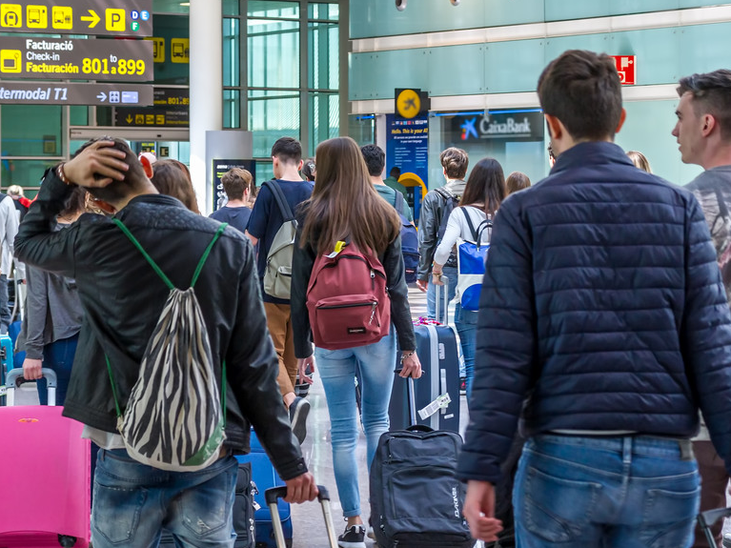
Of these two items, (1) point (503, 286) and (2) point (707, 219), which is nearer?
(1) point (503, 286)

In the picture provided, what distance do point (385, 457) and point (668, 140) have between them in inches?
558

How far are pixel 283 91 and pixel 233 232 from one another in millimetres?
32770

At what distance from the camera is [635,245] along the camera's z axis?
2.63 m

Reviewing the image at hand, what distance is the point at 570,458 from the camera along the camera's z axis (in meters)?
2.59

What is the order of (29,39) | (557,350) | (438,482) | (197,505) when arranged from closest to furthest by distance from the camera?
(557,350) < (197,505) < (438,482) < (29,39)

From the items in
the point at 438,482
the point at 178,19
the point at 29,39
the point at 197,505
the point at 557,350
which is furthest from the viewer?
the point at 178,19

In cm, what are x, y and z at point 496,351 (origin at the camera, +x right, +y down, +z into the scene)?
(28, 17, 263)

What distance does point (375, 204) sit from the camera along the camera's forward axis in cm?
553

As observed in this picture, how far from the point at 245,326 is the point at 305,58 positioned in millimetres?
32857

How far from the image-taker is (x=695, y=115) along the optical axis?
11.5 ft

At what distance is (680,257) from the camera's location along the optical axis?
105 inches

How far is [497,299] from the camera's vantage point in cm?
266

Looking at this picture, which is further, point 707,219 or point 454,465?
point 454,465

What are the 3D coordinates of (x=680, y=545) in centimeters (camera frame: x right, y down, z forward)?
(69, 59, 264)

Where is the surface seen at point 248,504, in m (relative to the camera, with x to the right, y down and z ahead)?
(-0.48, 0.94, 4.91)

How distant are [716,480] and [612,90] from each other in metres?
1.28

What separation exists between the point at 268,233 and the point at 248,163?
1419 cm

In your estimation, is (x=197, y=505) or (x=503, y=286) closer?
(x=503, y=286)

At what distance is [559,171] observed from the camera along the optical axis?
2.75 meters

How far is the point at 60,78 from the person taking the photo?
16.2 meters

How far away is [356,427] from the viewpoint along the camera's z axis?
567 cm

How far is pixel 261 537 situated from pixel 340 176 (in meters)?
1.71
